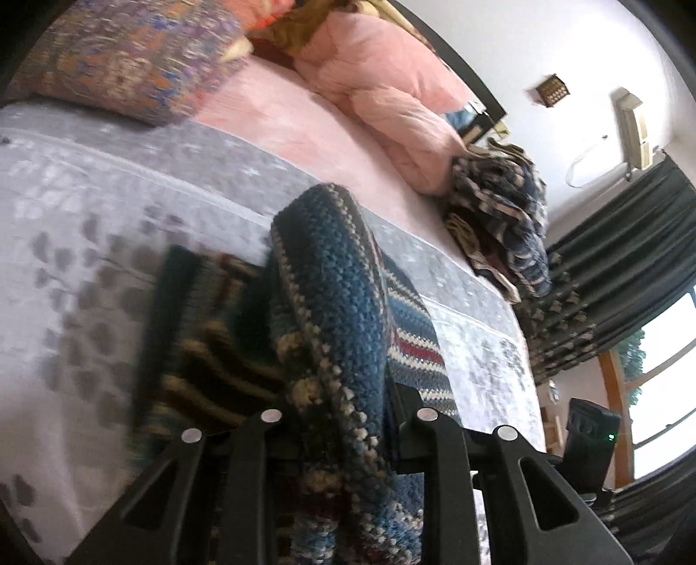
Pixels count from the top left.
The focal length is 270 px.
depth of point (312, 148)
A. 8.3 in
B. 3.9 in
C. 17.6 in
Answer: C
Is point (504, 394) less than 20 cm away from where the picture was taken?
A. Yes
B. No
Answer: B
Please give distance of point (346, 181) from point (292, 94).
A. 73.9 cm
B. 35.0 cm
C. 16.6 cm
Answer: B
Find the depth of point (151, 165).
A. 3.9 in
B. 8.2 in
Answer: B
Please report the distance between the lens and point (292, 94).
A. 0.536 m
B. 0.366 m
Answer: A
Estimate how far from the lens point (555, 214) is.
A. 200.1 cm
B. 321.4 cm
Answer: A
